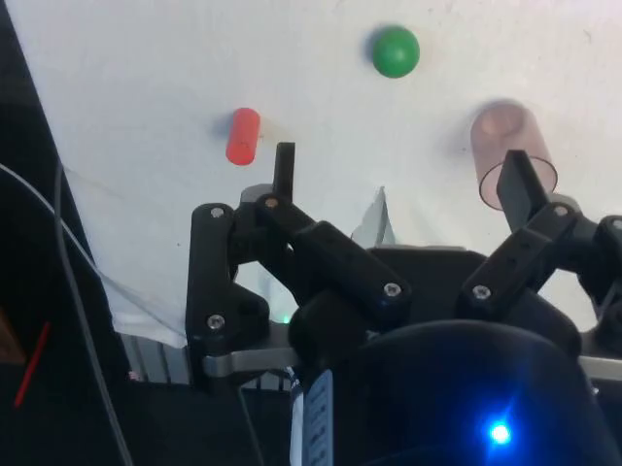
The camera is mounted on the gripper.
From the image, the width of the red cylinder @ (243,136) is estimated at 3.0 centimetres.
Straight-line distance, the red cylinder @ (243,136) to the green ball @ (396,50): 16.7 centimetres.
